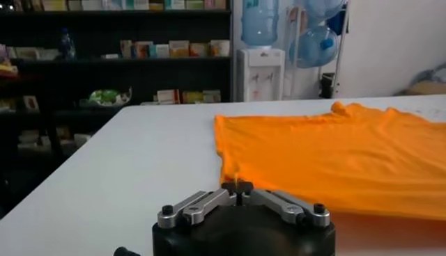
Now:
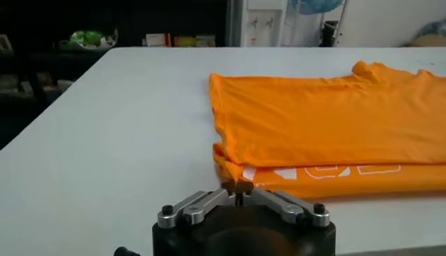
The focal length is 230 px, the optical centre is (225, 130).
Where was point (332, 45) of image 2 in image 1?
[331, 94]
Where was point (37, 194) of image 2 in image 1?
[45, 244]
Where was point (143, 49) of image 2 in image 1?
[151, 107]
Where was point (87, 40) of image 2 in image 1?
[104, 98]
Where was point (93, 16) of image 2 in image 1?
[111, 77]
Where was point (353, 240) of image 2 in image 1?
out of view
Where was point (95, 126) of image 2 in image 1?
[103, 179]
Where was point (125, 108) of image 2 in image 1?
[131, 162]
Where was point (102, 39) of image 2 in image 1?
[118, 96]
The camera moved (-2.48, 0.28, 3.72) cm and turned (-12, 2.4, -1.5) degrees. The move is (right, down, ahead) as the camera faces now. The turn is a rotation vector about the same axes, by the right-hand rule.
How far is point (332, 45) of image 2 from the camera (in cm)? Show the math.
Same point in image 1: (331, 94)
Lens distortion: small
Without the rotation = (331, 94) rotated by (12, -2.4, 1.5) degrees = (327, 46)
Disparity in x = 327 − 332 = -5 px, too small to triangulate
Depth ≈ 178.1 cm
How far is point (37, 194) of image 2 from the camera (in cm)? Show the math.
Same point in image 1: (45, 244)
Lens distortion: small
Without the rotation = (45, 244) rotated by (12, -2.4, 1.5) degrees = (41, 187)
Disparity in y = 187 − 194 = -7 px, too small to triangulate
Depth ≈ 23.5 cm
